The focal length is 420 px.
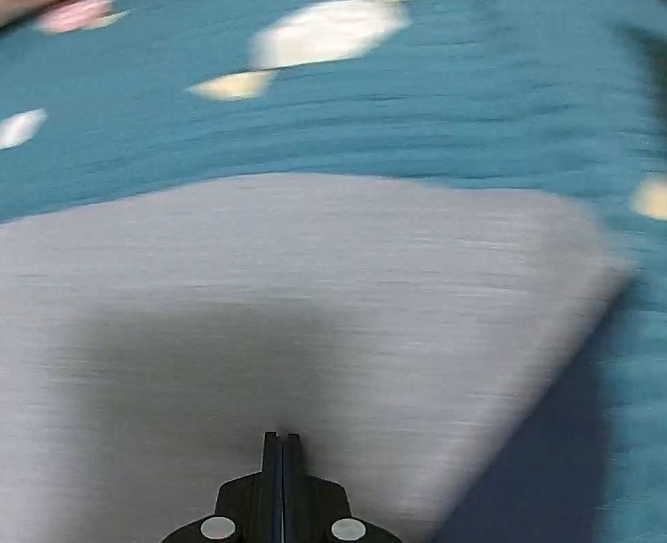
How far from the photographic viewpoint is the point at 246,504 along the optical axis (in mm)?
83

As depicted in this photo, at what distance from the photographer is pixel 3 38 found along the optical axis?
12.73 inches

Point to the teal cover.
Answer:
(416, 115)

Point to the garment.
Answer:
(156,307)

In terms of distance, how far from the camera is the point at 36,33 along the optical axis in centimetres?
31.0

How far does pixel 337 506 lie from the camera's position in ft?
0.275

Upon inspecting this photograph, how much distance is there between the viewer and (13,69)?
0.938 feet
